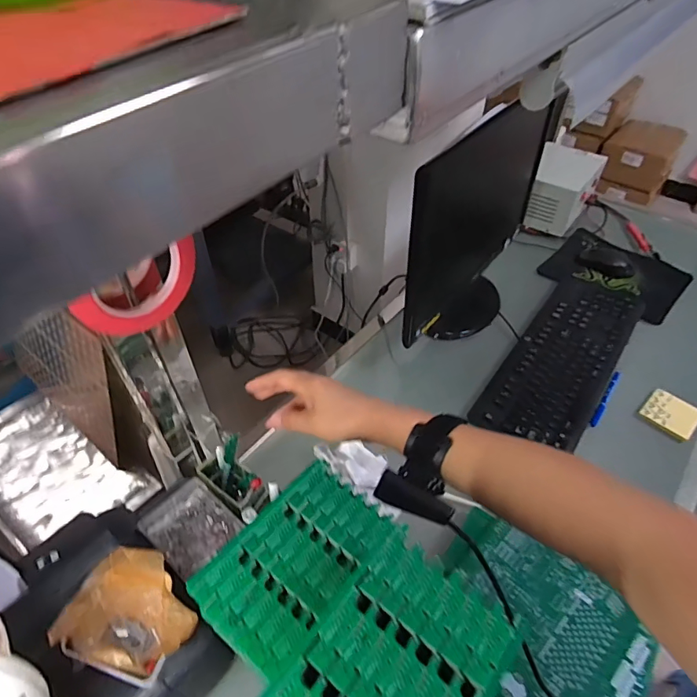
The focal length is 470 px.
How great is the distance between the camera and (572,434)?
0.729 metres

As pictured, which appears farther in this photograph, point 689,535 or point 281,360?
point 281,360

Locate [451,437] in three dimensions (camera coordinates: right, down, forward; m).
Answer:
(0.087, 0.076, 0.398)

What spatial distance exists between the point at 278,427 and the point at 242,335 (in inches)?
59.08

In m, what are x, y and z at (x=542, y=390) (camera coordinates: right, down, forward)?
(0.323, 0.070, 0.787)

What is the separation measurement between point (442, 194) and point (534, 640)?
56.1 cm

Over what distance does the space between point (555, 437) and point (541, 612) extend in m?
0.266

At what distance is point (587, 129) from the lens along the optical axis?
223.7 centimetres

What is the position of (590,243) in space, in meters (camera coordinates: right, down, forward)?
(0.545, -0.236, 1.091)

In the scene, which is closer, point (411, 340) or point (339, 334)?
point (411, 340)

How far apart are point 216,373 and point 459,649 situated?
66.54 inches

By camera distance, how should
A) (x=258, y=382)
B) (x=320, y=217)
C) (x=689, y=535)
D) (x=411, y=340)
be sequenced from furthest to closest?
(x=320, y=217)
(x=411, y=340)
(x=258, y=382)
(x=689, y=535)

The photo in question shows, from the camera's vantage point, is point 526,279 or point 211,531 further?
point 526,279

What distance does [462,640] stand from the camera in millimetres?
235

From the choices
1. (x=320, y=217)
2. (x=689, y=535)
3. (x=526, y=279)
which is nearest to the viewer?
(x=689, y=535)

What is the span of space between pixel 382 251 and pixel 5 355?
118.3 centimetres

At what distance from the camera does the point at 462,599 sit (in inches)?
9.83

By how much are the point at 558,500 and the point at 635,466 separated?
0.481 meters

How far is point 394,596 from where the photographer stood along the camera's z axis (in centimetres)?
24.9

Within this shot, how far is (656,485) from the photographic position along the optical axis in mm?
695

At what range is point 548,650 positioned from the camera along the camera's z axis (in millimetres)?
514

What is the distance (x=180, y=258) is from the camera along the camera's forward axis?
0.422 meters

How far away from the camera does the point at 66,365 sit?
4.011 feet
